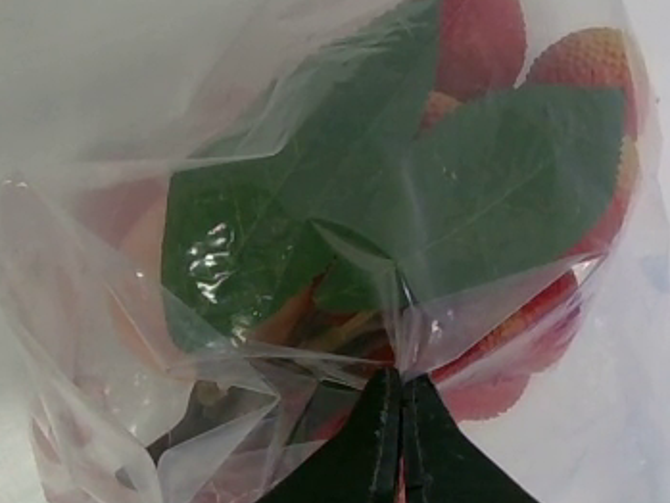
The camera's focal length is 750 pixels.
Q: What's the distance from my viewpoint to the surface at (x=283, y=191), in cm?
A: 16.4
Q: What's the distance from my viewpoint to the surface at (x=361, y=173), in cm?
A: 16.2
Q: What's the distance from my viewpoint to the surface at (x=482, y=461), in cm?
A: 9.5
